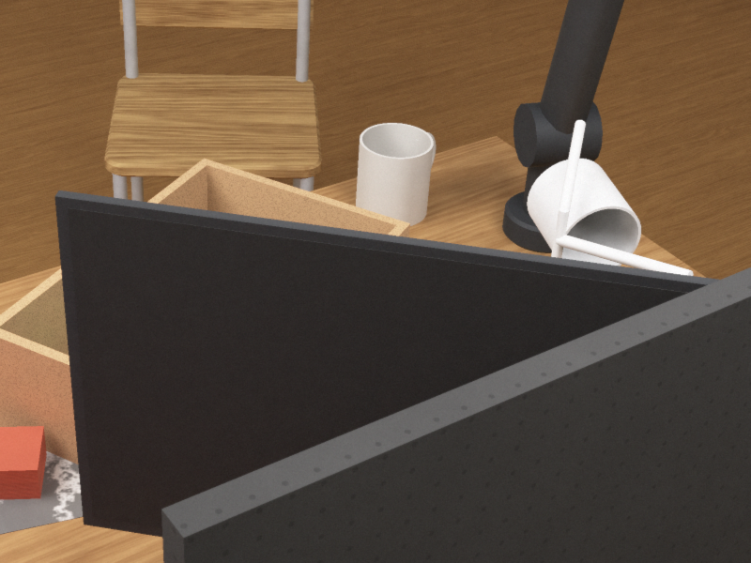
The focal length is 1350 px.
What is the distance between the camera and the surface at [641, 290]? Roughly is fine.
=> The camera is 90 centimetres from the surface at [641, 290].
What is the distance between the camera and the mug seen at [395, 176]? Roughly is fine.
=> The camera is 162 centimetres from the mug seen at [395, 176].
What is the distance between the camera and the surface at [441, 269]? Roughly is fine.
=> The camera is 92 centimetres from the surface at [441, 269].
